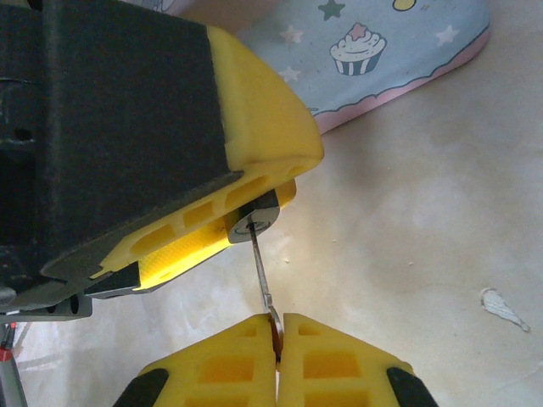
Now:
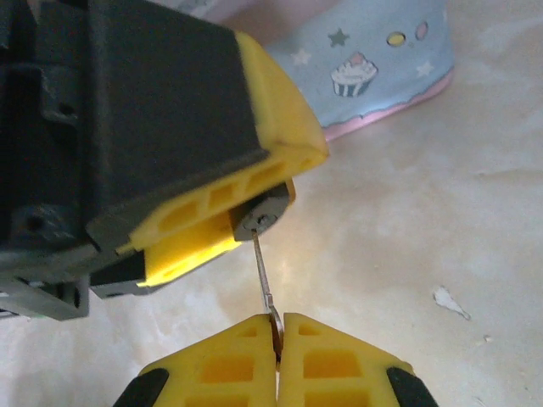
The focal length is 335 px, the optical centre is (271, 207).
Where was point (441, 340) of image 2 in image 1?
[491, 355]
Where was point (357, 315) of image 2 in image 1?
[389, 319]
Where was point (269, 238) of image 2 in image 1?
[290, 229]
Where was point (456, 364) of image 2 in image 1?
[511, 386]
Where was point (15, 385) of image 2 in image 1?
[72, 366]
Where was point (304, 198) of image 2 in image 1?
[327, 183]
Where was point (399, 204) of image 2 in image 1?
[439, 189]
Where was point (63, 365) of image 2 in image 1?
[107, 351]
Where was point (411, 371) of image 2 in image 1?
on the gripper
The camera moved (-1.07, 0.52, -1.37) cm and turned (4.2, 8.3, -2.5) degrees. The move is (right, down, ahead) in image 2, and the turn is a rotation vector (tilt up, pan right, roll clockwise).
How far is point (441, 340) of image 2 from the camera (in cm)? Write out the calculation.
Same point in image 1: (491, 355)
Lens distortion: small
With the camera's turn undone = (491, 355) rotated by (-4.2, -8.3, 2.5) degrees = (427, 380)
Disparity in y = 380 - 340 = 40 px
Pixels from centre = 380 - 207 = 173 px
Depth = (focal length * move down - pixels from centre * move ahead) / disparity = (335 * 0.52 - 173 * (-1.37)) / 40 = (174.2 - (-237.01)) / 40 = 411.21 / 40 = 10.3 cm
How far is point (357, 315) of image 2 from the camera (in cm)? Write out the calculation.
Same point in image 1: (389, 319)
Lens distortion: small
With the camera's turn undone = (389, 319) rotated by (-4.2, -8.3, 2.5) degrees = (334, 346)
Disparity in y = 346 - 315 = 31 px
Pixels from centre = 346 - 207 = 139 px
Depth = (focal length * move down - pixels from centre * move ahead) / disparity = (335 * 0.52 - 139 * (-1.37)) / 31 = (174.2 - (-190.43)) / 31 = 364.63 / 31 = 11.8 cm
